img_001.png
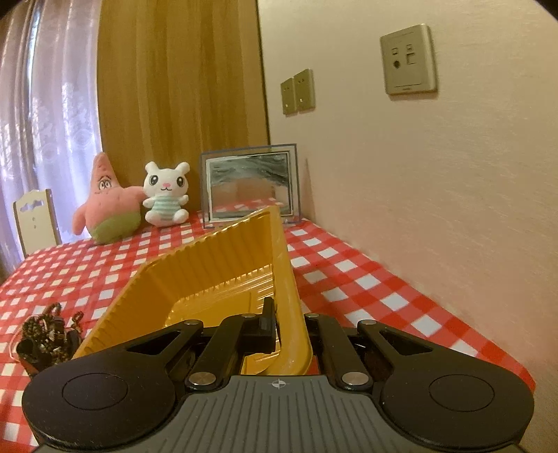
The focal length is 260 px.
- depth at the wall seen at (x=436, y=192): 9.7 in
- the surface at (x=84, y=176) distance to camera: 48.1 in
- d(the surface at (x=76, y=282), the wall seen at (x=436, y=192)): 24.4 in
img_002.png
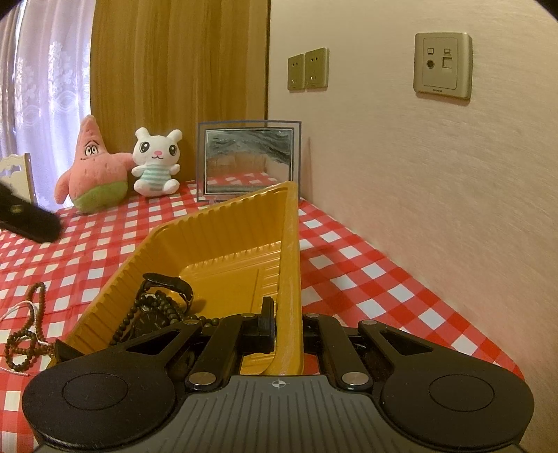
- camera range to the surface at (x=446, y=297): 11.0 in
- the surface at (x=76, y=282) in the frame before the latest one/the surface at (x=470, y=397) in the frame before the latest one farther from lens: The surface at (x=76, y=282) in the frame before the latest one
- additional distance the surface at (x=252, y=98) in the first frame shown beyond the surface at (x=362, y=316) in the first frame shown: 16.5 in
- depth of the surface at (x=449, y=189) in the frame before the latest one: 9.0 in
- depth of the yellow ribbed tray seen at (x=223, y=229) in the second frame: 11.8 in
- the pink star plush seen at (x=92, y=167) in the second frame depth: 18.8 in
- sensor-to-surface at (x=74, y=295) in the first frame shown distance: 14.0 in
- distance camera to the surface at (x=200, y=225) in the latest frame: 12.0 in
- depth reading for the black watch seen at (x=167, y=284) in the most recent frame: 8.8 in
